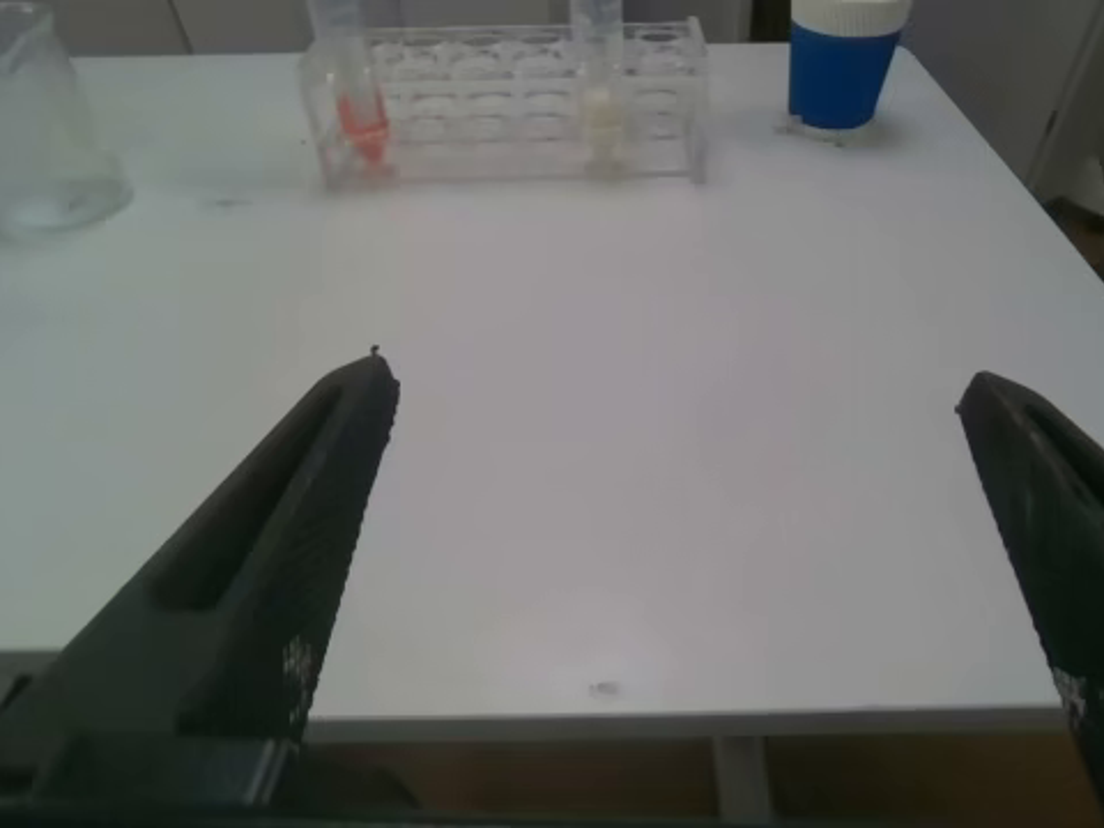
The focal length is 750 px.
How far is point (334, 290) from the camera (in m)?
0.397
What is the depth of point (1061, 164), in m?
1.607
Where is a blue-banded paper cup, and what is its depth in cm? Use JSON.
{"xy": [829, 83], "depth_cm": 48.1}
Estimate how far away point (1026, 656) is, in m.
0.251
